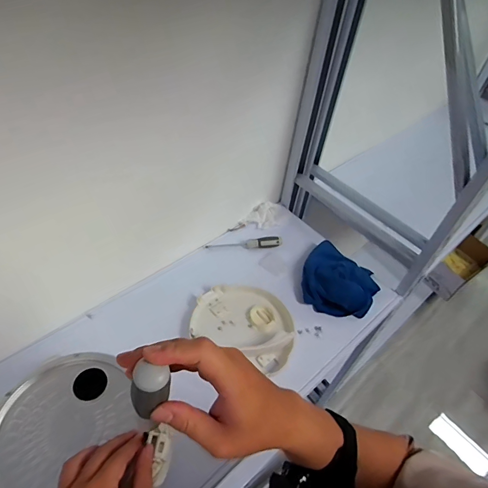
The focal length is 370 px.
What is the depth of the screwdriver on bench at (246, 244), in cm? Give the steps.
Endpoints: (205, 248), (281, 241)
True size ≈ 18.9 cm
Apparent size = √((281 − 205)² + (248 − 241)²) = 76 px
Distance from the camera = focal length × true size ÷ apparent size = 370 × 18.9 ÷ 76 = 92.0 cm
